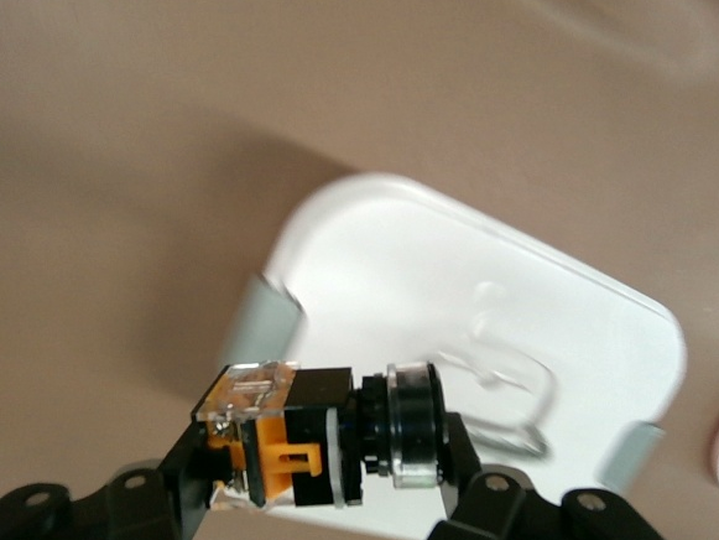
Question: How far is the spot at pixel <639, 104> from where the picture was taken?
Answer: The depth is 46.1 cm.

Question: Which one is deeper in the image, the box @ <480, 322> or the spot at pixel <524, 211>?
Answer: I think the spot at pixel <524, 211>.

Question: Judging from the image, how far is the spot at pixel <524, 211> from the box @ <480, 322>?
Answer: Roughly 19.7 cm.

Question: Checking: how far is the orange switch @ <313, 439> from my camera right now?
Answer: Maybe 12.2 cm.

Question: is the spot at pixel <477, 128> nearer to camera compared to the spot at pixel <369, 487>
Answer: no

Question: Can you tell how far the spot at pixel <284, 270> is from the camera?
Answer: About 27.3 cm from the camera.

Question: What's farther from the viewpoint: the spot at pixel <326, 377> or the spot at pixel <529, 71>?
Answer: That would be the spot at pixel <529, 71>.

